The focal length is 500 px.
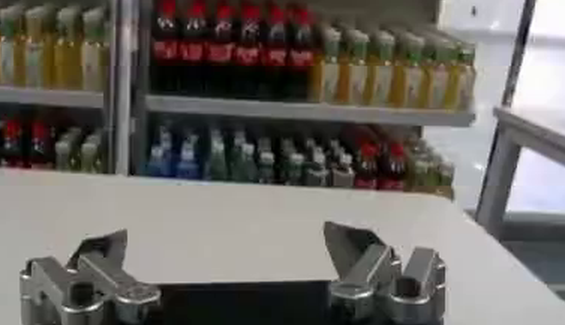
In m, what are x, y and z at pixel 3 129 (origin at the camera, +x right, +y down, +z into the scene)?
(-0.762, -0.088, 1.265)

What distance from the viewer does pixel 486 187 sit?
52.15 inches

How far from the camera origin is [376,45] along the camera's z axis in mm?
1327

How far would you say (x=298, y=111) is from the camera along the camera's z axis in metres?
1.319

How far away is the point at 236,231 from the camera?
19.84 inches

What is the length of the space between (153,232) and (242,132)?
3.332ft

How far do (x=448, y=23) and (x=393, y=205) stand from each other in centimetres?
125.6

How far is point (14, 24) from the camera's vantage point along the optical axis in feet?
3.831

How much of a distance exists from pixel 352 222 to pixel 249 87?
82.5cm

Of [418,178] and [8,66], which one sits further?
[418,178]

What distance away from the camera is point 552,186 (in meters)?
2.331

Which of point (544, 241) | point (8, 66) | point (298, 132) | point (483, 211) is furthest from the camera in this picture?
point (544, 241)

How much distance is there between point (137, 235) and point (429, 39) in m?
1.119

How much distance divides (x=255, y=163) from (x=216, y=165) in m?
0.112

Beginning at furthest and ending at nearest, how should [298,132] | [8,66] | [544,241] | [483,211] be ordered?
[544,241], [298,132], [483,211], [8,66]

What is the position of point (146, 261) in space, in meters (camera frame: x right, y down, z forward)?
(-0.120, 0.087, 0.429)

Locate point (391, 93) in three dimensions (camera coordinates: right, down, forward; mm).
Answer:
(290, -188, 1385)

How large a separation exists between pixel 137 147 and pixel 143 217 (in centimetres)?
80.2

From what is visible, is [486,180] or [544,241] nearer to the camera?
[486,180]

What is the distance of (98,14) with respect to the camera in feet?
3.965

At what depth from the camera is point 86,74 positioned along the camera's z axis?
121.6 cm

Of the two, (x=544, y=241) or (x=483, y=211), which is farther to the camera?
(x=544, y=241)

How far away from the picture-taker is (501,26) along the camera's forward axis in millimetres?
1886
